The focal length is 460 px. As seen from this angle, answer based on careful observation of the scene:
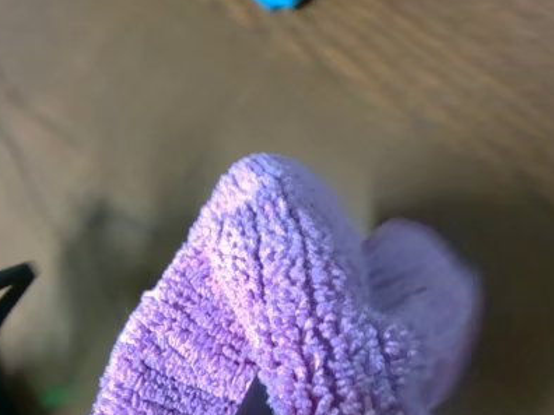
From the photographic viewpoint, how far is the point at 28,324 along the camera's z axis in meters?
0.407

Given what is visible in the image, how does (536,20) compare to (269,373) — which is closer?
(269,373)

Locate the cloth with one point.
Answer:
(280, 320)

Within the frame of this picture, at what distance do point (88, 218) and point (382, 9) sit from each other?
0.986 feet

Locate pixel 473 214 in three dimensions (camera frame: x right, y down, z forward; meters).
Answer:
(0.120, 0.004, 0.274)

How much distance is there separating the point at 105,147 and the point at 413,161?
0.909 feet

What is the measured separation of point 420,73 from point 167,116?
213 mm

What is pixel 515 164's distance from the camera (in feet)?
0.891

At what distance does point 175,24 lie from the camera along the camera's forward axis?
1.390 ft

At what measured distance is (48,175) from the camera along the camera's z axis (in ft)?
1.461

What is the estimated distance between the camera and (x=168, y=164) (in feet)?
1.264

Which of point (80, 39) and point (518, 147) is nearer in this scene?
point (518, 147)

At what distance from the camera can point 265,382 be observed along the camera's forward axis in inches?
3.12

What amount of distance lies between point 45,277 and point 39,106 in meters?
0.183

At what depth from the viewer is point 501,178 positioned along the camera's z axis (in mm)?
273

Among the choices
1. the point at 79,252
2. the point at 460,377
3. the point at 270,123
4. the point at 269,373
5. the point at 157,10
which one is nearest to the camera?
the point at 269,373

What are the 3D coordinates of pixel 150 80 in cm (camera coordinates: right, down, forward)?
(-11.5, -11.6, 41.9)

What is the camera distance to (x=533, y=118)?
27.4cm
